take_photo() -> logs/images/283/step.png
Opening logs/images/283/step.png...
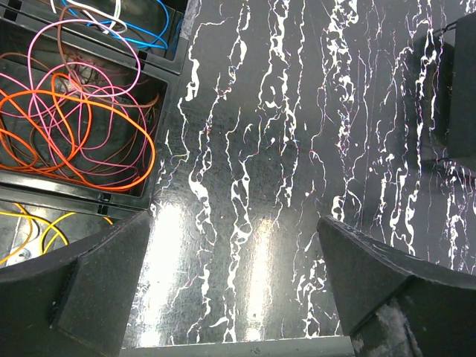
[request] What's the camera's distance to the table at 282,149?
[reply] 392 millimetres
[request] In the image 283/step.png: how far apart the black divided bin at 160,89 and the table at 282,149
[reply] 190 millimetres
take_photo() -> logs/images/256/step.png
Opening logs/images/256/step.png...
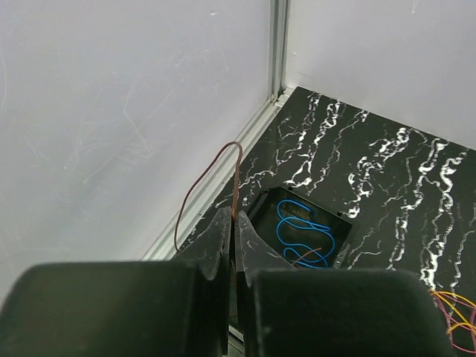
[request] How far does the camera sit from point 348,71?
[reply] 620 millimetres
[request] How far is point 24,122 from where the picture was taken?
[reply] 273 millimetres
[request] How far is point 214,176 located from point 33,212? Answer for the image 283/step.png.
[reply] 183 millimetres
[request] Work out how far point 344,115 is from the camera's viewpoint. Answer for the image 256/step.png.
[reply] 670 millimetres
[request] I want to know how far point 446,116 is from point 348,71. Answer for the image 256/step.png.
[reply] 216 millimetres
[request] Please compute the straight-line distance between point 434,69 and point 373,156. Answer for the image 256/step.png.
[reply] 189 millimetres
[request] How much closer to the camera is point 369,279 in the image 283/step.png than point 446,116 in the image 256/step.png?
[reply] 494 millimetres
